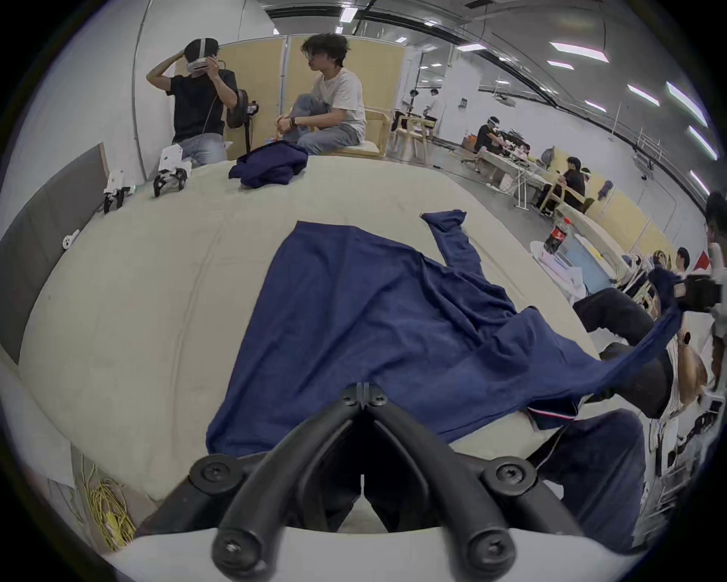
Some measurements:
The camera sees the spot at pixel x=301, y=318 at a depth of 29 cm.
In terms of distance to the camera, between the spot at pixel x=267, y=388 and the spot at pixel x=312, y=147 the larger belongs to the spot at pixel x=312, y=147.
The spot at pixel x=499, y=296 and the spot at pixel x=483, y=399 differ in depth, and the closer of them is the spot at pixel x=483, y=399.
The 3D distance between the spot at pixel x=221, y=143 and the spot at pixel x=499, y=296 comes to 154 cm.
